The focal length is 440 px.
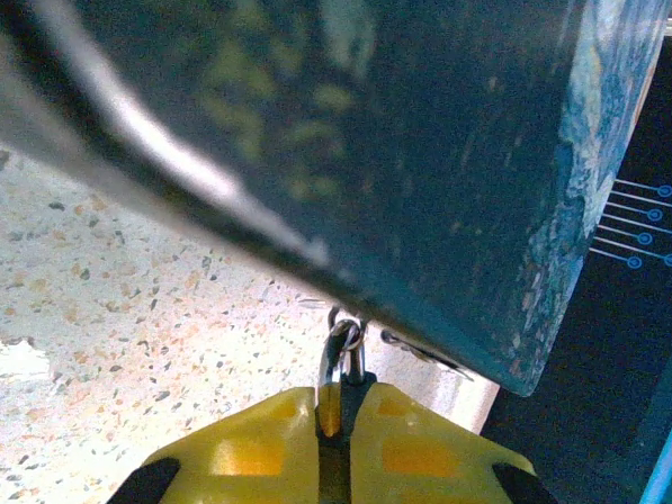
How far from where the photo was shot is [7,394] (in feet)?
0.301

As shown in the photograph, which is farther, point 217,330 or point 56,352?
point 217,330

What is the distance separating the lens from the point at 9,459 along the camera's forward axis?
97mm

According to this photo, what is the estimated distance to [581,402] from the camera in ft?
2.054

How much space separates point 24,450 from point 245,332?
66 mm

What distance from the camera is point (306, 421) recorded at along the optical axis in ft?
0.242

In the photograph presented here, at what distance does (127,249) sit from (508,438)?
70.0 cm

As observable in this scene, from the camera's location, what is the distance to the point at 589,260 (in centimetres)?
65.9

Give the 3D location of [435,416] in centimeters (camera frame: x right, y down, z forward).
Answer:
(1.7, 2.9, 7.6)

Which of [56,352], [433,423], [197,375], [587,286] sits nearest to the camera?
[433,423]

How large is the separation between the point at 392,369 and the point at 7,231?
22.2 centimetres

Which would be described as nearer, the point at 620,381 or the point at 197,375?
the point at 197,375

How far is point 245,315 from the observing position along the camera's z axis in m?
0.144

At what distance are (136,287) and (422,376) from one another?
0.831 feet

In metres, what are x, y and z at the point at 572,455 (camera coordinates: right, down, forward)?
(0.334, 0.287, 0.618)

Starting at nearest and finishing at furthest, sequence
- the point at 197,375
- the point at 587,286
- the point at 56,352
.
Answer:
the point at 56,352 < the point at 197,375 < the point at 587,286

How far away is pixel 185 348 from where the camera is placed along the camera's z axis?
128 mm

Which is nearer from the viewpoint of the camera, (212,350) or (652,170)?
(212,350)

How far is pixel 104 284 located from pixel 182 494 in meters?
0.062

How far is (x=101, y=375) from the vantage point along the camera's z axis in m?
0.109

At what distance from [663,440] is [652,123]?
0.448 metres

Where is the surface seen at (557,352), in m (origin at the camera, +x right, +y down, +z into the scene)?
(0.331, 0.150, 0.655)

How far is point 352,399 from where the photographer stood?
0.083 meters
